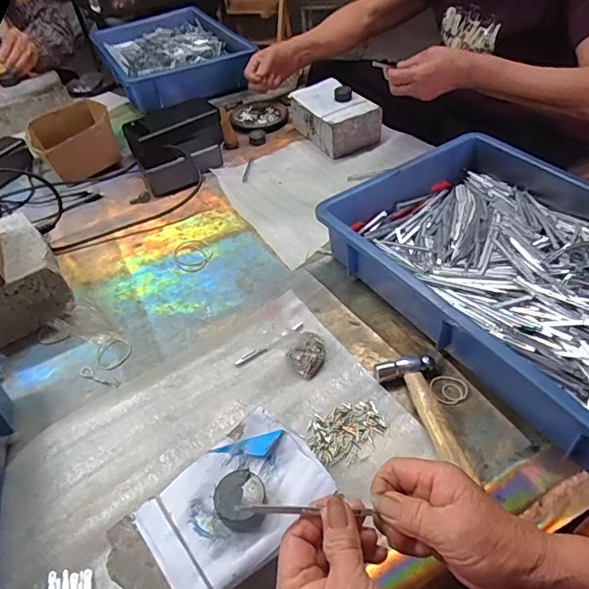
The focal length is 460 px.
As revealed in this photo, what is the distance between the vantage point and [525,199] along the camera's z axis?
60.0 cm

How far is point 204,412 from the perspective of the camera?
456 mm

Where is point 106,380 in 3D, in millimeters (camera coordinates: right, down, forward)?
(-202, 92, 497)

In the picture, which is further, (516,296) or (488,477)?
(516,296)

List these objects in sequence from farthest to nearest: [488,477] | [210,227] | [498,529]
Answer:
[210,227], [488,477], [498,529]

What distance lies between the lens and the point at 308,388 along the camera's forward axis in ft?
1.562

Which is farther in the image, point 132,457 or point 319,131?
point 319,131

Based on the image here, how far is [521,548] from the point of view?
0.273 metres

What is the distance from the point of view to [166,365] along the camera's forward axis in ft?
1.649

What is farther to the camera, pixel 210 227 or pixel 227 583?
pixel 210 227

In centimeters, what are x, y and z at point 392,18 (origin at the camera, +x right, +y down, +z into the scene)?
(19.6, -55.0, 92.4)

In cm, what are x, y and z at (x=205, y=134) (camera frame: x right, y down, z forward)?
(-14.6, -26.4, 76.3)

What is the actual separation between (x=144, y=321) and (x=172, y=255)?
0.380ft

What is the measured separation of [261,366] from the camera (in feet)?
1.624

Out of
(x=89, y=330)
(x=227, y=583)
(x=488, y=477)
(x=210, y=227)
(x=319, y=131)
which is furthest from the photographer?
(x=319, y=131)

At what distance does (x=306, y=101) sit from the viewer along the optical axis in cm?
77.8

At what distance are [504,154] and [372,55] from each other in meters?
0.477

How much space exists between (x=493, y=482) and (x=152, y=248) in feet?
1.626

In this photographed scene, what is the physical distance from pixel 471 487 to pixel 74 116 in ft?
2.762

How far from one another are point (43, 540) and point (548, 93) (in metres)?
0.773

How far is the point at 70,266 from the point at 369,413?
0.450 metres

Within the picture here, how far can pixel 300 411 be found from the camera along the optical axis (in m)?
0.458

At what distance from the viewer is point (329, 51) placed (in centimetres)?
93.2
